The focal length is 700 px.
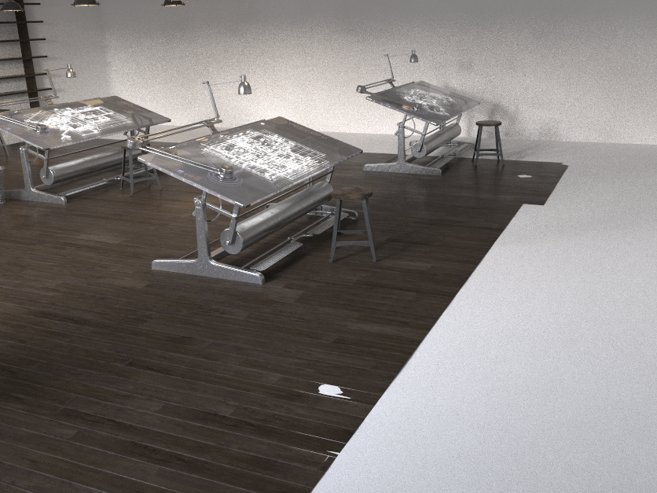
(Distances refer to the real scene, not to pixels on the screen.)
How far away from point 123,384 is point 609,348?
2647mm

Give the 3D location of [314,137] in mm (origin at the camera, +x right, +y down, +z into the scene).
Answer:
(-126, -1007, 6393)

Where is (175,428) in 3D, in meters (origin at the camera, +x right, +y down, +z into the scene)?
(-0.71, 0.85, 3.31)

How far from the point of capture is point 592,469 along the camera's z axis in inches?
113

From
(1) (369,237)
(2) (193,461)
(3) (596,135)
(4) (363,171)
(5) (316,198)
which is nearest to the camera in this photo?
(2) (193,461)

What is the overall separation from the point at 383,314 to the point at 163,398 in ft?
4.90

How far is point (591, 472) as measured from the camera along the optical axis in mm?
2841

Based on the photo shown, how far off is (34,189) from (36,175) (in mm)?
1440

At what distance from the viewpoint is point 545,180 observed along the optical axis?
765 cm

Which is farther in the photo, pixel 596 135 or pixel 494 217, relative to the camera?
pixel 596 135

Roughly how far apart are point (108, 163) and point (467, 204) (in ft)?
13.9

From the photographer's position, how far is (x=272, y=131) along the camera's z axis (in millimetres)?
6216

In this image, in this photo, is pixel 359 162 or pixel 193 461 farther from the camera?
pixel 359 162

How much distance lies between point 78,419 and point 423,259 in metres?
2.83

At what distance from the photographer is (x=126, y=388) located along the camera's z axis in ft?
12.1

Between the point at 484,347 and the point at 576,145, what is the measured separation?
651 centimetres

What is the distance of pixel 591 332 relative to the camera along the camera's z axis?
405 centimetres

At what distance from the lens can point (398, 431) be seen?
126 inches

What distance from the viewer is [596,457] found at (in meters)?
2.94

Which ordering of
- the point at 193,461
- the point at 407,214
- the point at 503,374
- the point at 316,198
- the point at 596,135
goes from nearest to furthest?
the point at 193,461
the point at 503,374
the point at 316,198
the point at 407,214
the point at 596,135

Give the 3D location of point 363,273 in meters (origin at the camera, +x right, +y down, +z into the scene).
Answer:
(0.26, 0.20, 5.13)

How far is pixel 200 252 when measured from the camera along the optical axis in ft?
16.9

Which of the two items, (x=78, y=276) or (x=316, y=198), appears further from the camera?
(x=316, y=198)
